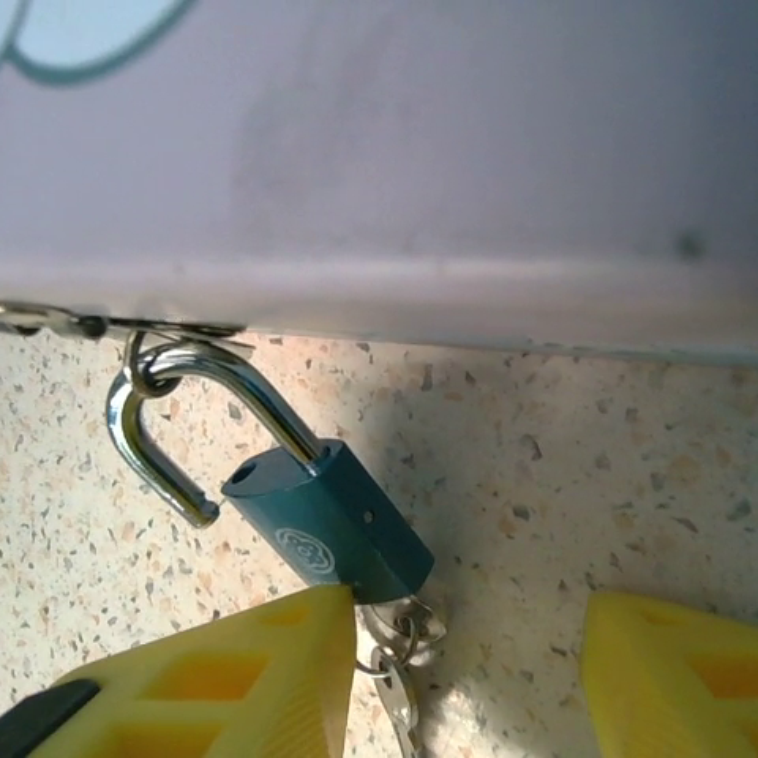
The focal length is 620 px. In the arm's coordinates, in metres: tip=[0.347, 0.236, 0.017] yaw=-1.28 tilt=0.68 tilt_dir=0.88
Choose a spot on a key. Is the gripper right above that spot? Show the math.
Key: at (401, 695)
Going straight down, the gripper lands at: (492, 602)
Offset right in the picture ≈ -0.018 m
Offset up in the picture ≈ -0.018 m
Picture right, in the arm's axes = (cos(yaw), sin(yaw)) = (cos(-1.28), sin(-1.28)) = (0.287, -0.958)
Picture up, in the arm's axes = (-sin(yaw), cos(yaw)) = (0.958, 0.287)
Move = offset right × picture right + offset up × picture up = -0.018 × (0.287, -0.958) + (-0.018) × (0.958, 0.287) = (-0.022, 0.012) m
Target = tip + move = (0.347, 0.236) + (-0.022, 0.012) = (0.325, 0.248) m
Distance to move = √((-0.022)² + 0.012²) = 0.025 m
Lined up (within 0.02 m)? 0.025 ≥ 0.02, so no
